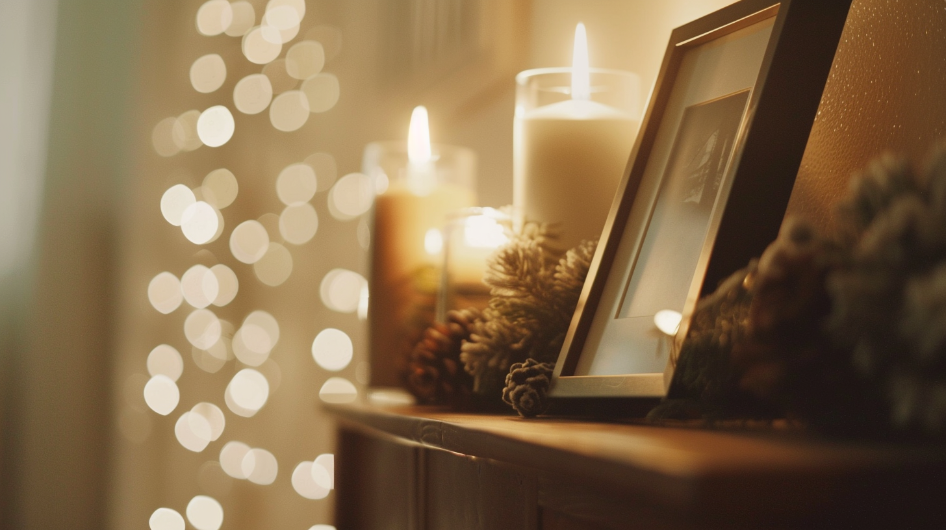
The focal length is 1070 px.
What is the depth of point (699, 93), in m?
0.520
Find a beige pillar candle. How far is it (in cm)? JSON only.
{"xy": [405, 239], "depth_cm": 75.8}
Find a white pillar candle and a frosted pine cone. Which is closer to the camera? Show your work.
White pillar candle: at (572, 143), depth ≈ 58.9 cm
Frosted pine cone: at (528, 387), depth ≈ 51.2 cm
Depths: 51.2 < 58.9
Answer: frosted pine cone
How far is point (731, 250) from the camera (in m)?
0.452
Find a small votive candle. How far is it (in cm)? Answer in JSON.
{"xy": [469, 258], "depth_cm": 65.6}
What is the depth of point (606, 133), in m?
0.588
